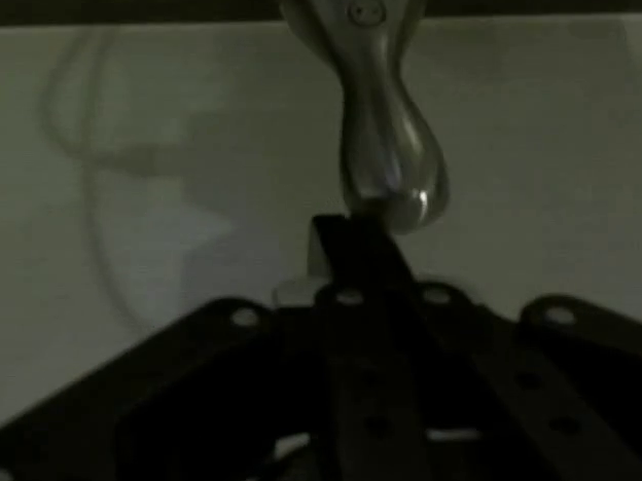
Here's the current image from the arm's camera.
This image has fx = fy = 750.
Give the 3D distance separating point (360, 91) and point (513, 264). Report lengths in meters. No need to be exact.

0.15 m.

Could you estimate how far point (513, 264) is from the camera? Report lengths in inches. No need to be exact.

13 in.

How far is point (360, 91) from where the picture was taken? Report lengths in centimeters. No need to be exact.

22 cm.

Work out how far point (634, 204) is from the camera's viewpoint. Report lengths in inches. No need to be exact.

14 in.

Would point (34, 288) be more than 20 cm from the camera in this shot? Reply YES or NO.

YES.

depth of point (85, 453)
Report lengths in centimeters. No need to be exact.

9 cm.

